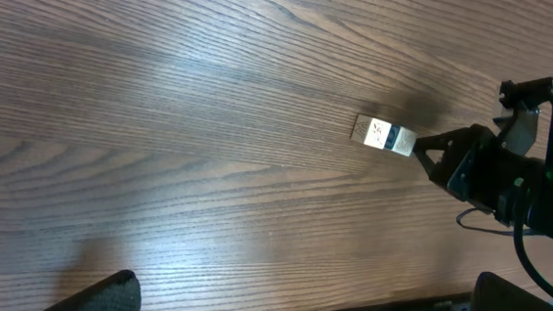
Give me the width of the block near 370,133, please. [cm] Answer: Around 3.8 centimetres across.
